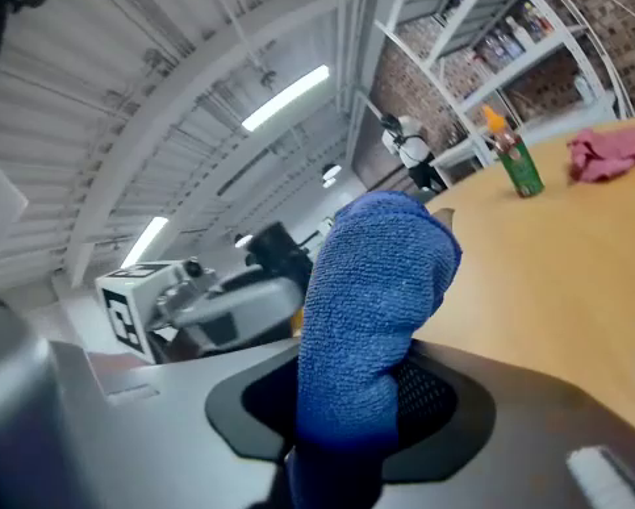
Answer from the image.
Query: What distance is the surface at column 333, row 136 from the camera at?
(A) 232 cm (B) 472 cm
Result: B
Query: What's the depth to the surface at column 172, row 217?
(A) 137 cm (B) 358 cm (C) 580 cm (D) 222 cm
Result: B
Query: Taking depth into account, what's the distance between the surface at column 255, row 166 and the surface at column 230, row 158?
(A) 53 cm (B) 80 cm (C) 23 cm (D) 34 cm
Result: A
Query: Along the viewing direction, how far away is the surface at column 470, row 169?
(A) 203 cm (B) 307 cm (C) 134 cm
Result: A
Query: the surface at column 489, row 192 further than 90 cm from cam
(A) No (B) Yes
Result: A
